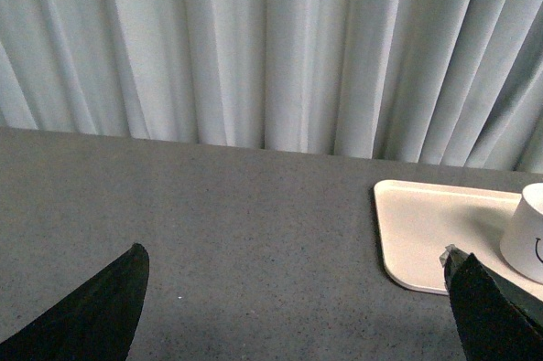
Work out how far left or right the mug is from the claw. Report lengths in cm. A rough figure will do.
29 centimeters to the right

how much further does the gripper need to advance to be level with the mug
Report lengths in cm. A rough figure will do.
24 centimeters

